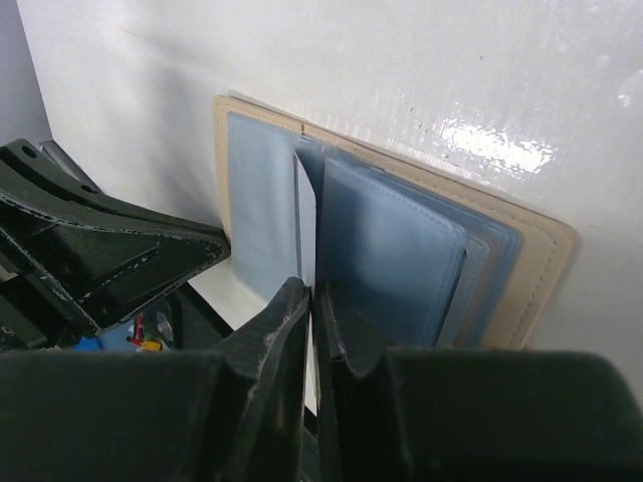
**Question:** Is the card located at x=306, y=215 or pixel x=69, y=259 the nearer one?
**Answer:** card located at x=306, y=215

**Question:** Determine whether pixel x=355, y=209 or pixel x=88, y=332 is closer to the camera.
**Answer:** pixel x=355, y=209

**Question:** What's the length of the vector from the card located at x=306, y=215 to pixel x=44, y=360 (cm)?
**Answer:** 12.9

